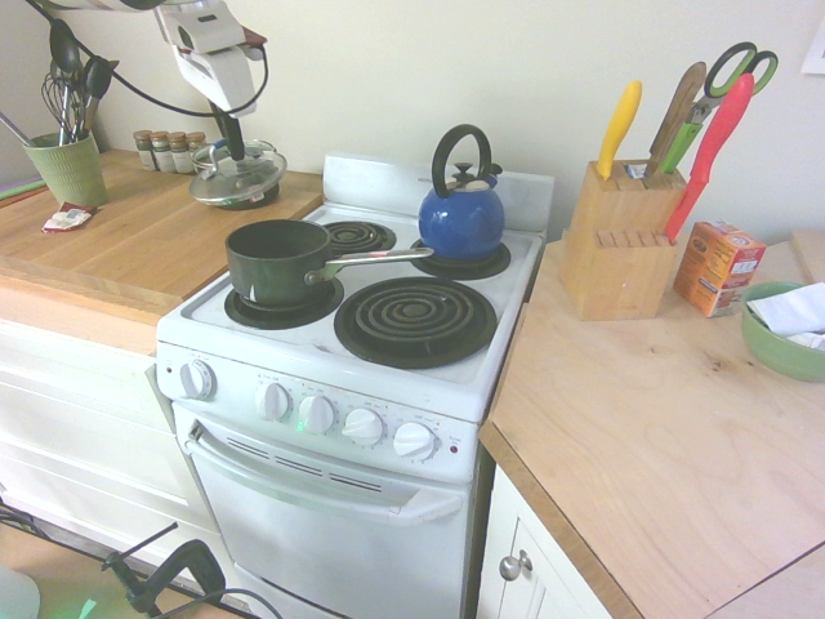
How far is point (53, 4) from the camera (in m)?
0.560
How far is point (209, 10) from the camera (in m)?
0.604
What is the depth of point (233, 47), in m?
0.610
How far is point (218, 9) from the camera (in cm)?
60.8
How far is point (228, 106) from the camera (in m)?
0.632
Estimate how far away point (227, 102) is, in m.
0.627
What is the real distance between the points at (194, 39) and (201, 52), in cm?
1.9
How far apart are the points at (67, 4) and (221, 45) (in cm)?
16.1
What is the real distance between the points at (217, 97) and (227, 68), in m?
0.059
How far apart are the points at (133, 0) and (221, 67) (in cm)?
10.6
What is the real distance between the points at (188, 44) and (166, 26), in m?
0.044
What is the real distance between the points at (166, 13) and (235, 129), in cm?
16.7
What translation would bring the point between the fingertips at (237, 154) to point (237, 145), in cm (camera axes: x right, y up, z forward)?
0.6, 0.8, -1.8
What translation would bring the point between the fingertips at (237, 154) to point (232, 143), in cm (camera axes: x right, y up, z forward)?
0.1, 0.8, -2.4
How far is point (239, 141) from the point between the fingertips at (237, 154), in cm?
2.6
